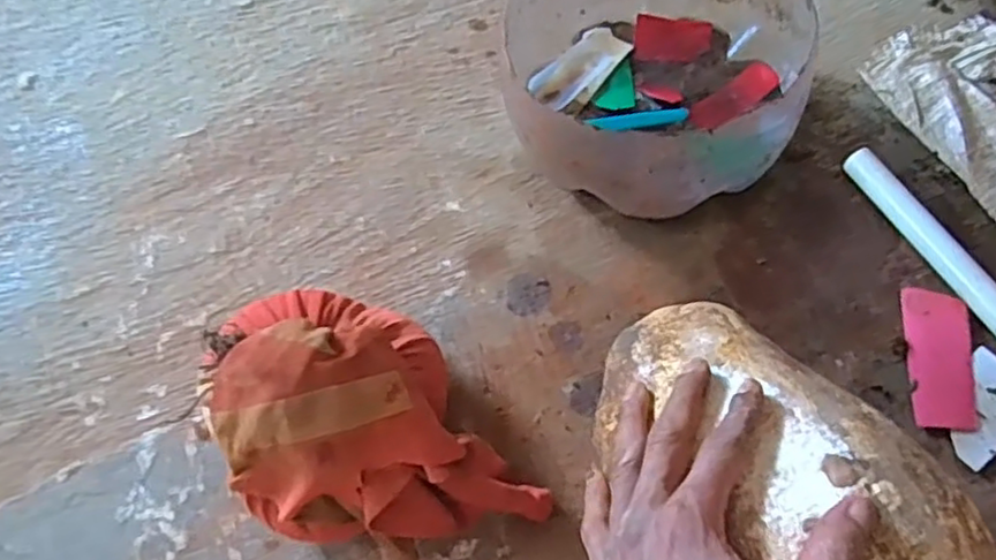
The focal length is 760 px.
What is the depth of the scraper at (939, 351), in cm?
55.8
